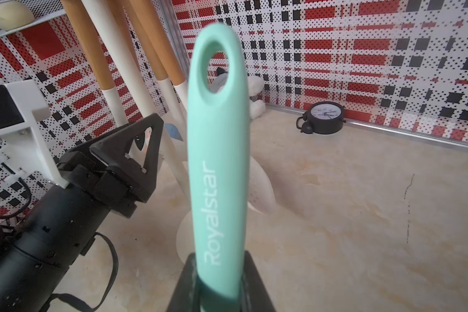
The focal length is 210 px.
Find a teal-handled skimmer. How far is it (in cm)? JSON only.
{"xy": [222, 278], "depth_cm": 8.3}
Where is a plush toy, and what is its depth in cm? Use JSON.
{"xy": [255, 81], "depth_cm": 58.9}
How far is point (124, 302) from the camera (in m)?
0.36
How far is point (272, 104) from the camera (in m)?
0.73
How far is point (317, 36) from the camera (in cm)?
52.6
